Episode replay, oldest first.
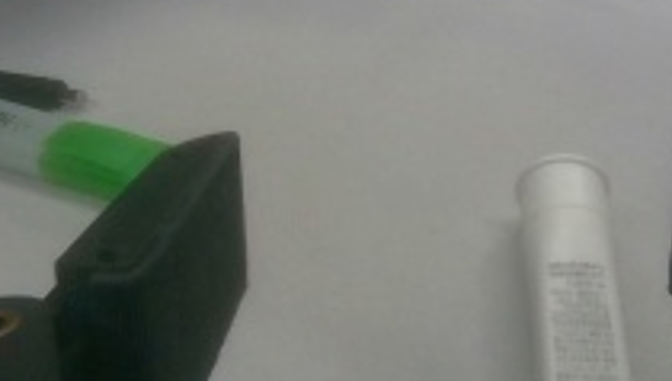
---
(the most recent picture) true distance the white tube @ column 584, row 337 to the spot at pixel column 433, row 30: 17.2 centimetres
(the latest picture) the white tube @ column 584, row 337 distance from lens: 15.4 centimetres
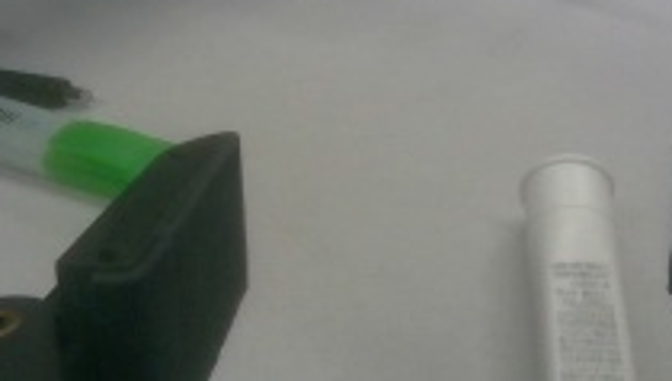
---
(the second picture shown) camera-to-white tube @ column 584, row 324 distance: 15.6 centimetres
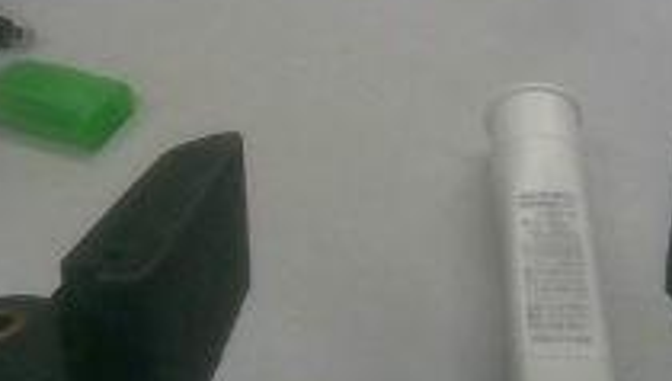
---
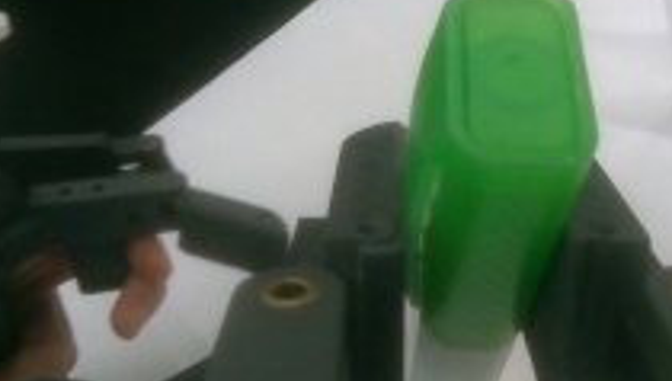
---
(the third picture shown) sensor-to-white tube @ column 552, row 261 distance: 15.0 centimetres
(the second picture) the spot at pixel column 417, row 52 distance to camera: 28.1 centimetres
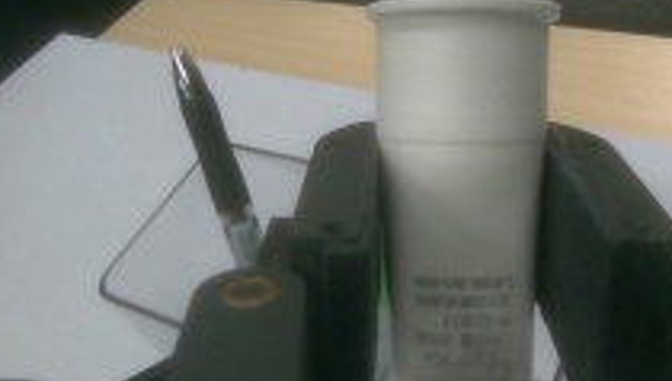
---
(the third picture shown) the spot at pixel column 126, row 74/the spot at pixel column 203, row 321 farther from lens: the spot at pixel column 126, row 74
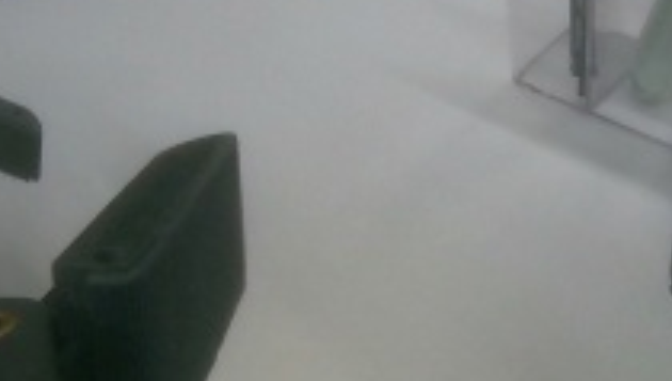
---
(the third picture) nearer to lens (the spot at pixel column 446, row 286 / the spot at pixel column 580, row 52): the spot at pixel column 446, row 286
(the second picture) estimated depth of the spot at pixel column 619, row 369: 14.8 centimetres
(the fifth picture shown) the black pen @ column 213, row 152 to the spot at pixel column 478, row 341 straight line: 15.5 centimetres
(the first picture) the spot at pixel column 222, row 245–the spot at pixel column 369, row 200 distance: 13.5 centimetres
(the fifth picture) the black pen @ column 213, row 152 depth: 22.3 centimetres
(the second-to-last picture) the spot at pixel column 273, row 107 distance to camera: 41.0 centimetres
